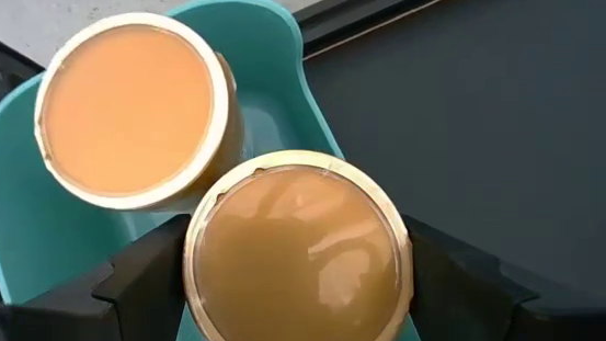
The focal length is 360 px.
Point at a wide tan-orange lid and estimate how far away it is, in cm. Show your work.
Pixel: (295, 252)
Edge pixels: (183, 259), (412, 259)
Apparent size = 412 − 183 = 229 px
Actual size ≈ 5.8 cm
Distance = focal length × actual size / apparent size = 360 × 5.8 / 229 = 9.1 cm
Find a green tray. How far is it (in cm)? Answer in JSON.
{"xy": [277, 40], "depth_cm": 14.9}
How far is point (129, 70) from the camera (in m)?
0.10
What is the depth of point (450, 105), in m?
0.20
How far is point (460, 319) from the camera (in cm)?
7.2
